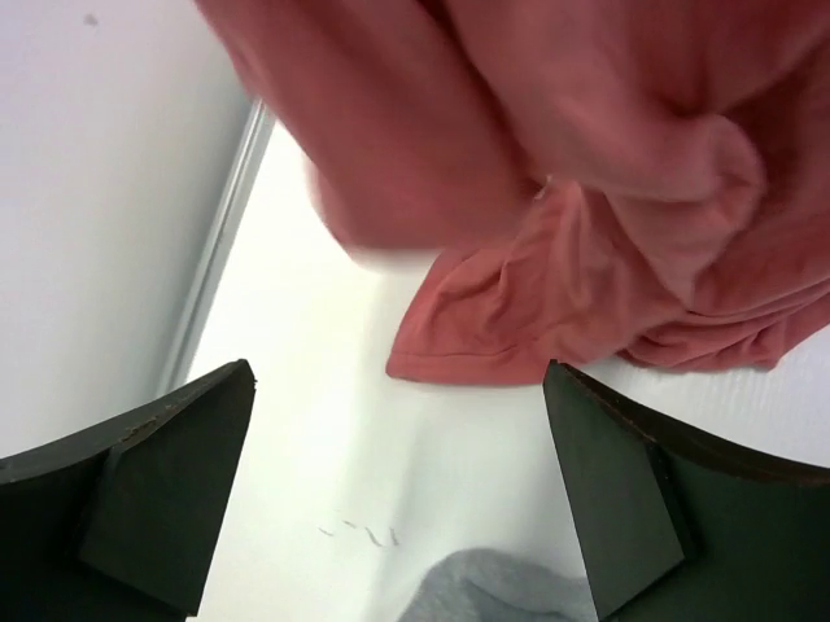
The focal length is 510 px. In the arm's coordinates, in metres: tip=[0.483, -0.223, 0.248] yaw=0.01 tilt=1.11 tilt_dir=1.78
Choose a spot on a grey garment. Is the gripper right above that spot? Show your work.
Grey garment: at (480, 583)
Spot straight below the gripper: (533, 396)
Offset right in the picture ≈ -0.039 m
Offset up in the picture ≈ -0.126 m
Picture right, in the arm's axes = (cos(yaw), sin(yaw)) = (cos(0.01), sin(0.01)) = (1.000, 0.010)
Picture up, in the arm's axes = (-sin(yaw), cos(yaw)) = (-0.010, 1.000)
Move = offset right * picture right + offset up * picture up = -0.039 * (1.000, 0.010) + (-0.126) * (-0.010, 1.000) = (-0.038, -0.126) m
Goal = tip + move = (0.483, -0.223) + (-0.038, -0.126) = (0.445, -0.349) m
Length of the move = sqrt((-0.038)^2 + (-0.126)^2) = 0.132 m
Lined up (within 0.02 m)? 0.132 >= 0.02, so no
